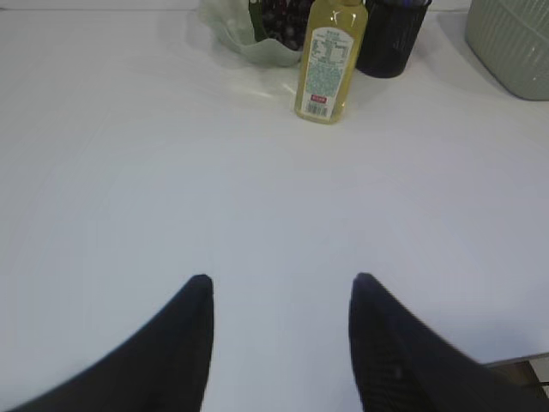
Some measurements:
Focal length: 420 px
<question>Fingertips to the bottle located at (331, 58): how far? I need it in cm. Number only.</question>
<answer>38</answer>
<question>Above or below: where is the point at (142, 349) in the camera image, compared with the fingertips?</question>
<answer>below</answer>
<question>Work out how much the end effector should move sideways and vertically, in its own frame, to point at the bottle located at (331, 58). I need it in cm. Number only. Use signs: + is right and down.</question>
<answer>[6, -4]</answer>
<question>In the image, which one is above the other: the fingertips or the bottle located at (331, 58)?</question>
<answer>the bottle located at (331, 58)</answer>
